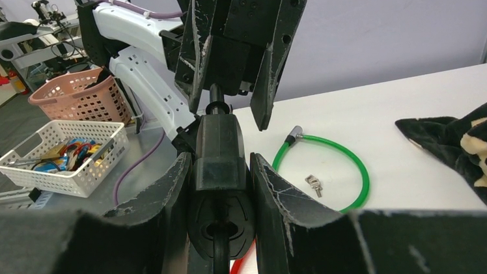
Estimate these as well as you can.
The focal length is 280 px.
1. Estimate the white basket's real width, not how big it looks in the image. [cm] A rough figure will do. Answer in JSON.
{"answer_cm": 31}
2. What's the camera depth reading for the white basket in cm? A rough figure will do. Answer in JSON.
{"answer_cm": 63}
